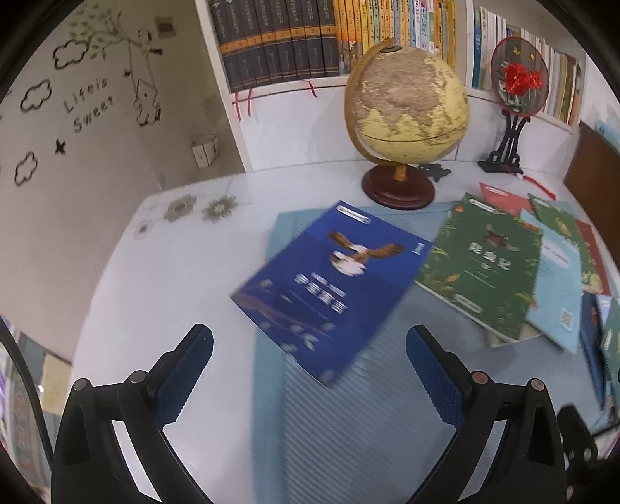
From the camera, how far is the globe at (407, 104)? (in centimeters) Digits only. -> 21.1
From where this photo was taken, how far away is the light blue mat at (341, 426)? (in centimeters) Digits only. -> 18.3
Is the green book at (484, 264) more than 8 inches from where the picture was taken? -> yes
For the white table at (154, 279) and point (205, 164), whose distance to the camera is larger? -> point (205, 164)
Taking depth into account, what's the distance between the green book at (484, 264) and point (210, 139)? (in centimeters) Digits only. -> 245.1
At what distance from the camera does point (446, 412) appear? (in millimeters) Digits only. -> 61
